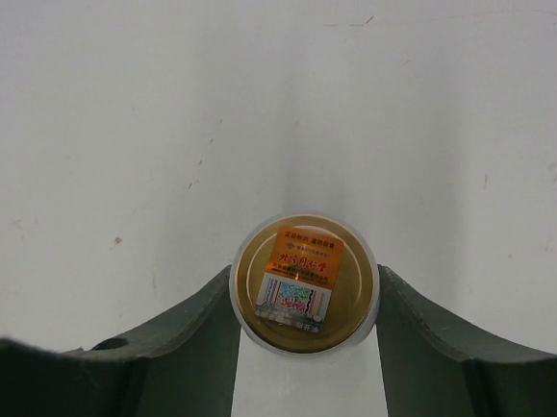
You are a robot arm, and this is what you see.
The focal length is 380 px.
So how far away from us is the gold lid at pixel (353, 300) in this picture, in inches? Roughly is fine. 5
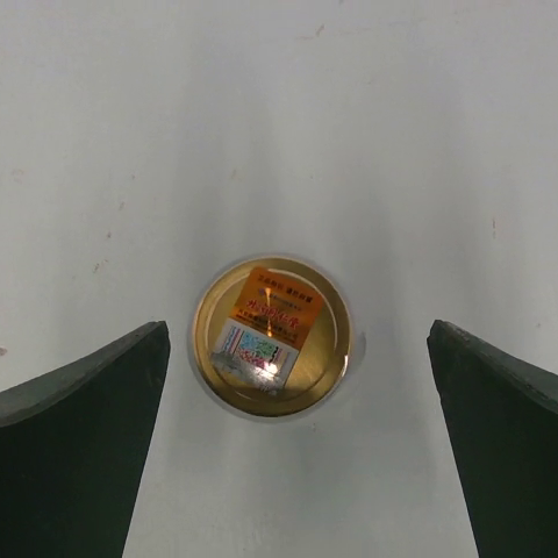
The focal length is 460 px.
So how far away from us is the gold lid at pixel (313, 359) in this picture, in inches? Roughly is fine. 7
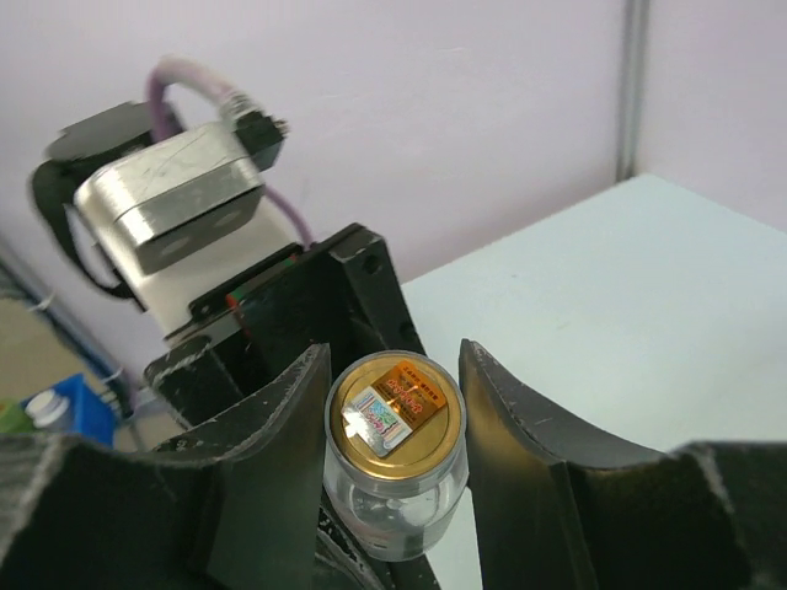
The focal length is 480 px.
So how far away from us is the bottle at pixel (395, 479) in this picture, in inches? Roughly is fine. 5
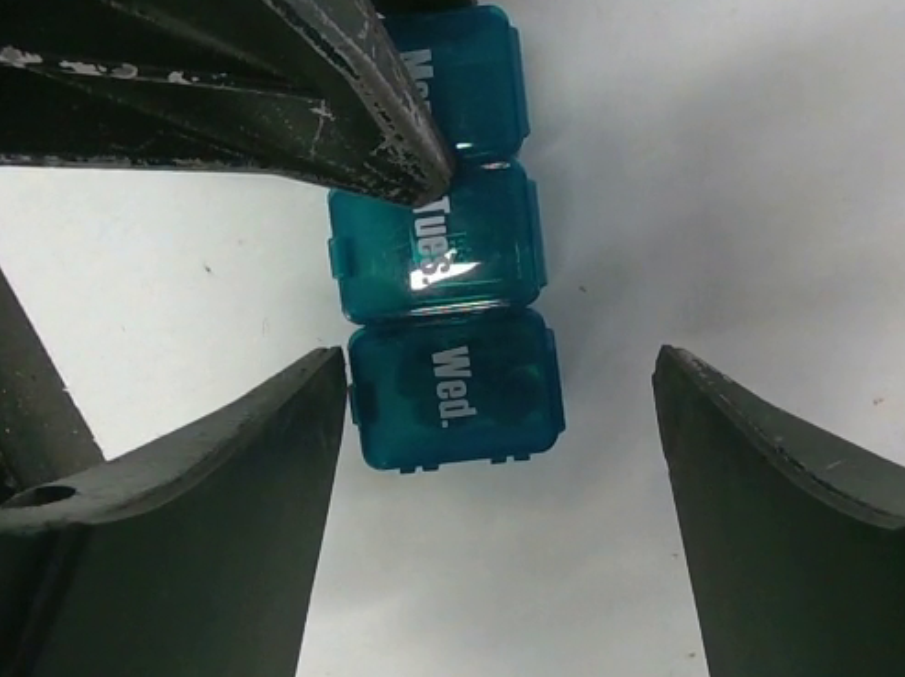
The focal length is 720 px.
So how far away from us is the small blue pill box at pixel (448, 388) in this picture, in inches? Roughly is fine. 6
